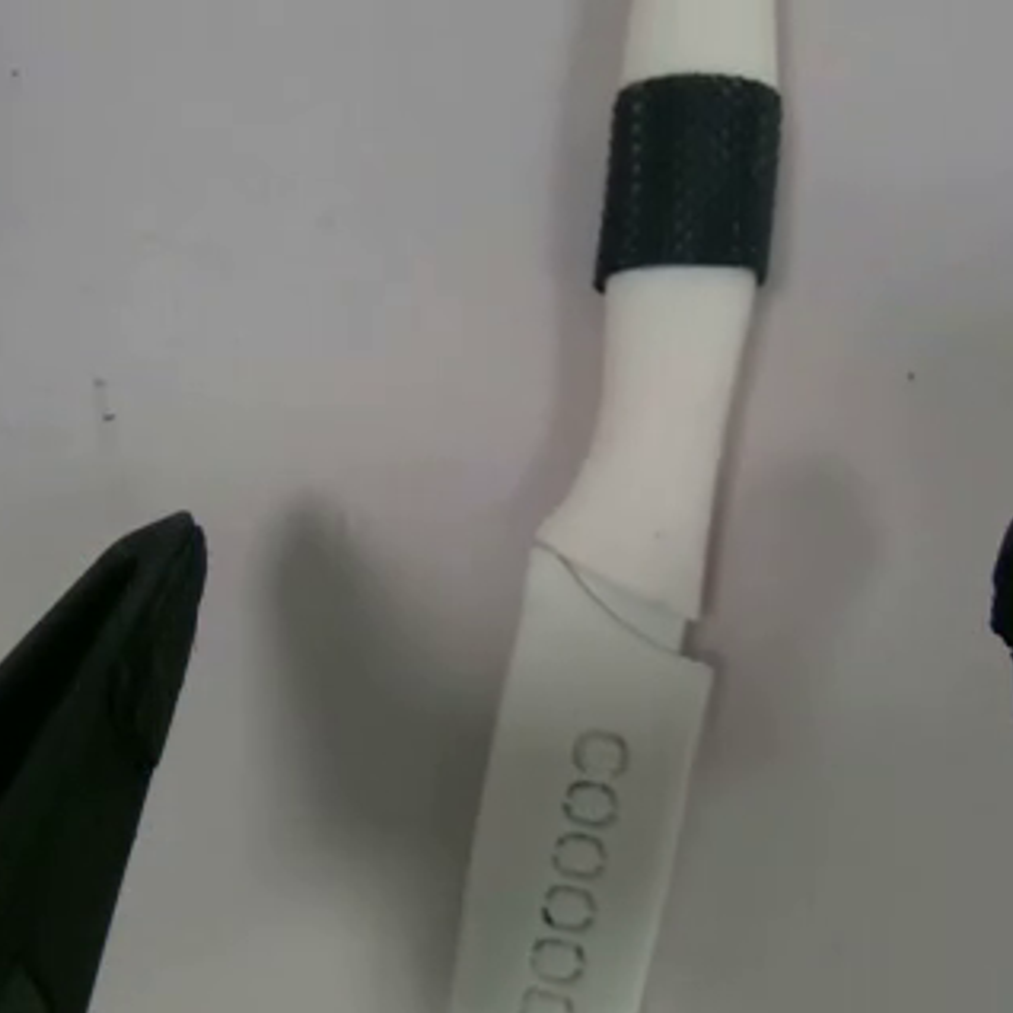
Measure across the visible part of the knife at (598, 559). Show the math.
Physical size: about 2.2 cm
Opposite edges: (535, 548), (700, 579)
Size in the image = sqrt((700 - 535)^2 + (579 - 548)^2) = 168 px
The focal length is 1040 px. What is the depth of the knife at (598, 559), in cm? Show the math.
Depth = focal length * physical size / size in the image = 1040 * 2.2 / 168 = 13.6 cm
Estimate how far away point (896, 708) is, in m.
0.141
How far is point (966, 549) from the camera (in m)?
0.141
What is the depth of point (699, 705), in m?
0.135
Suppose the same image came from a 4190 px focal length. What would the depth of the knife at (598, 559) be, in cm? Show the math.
Depth = focal length * physical size / size in the image = 4190 * 2.2 / 168 = 54.9 cm
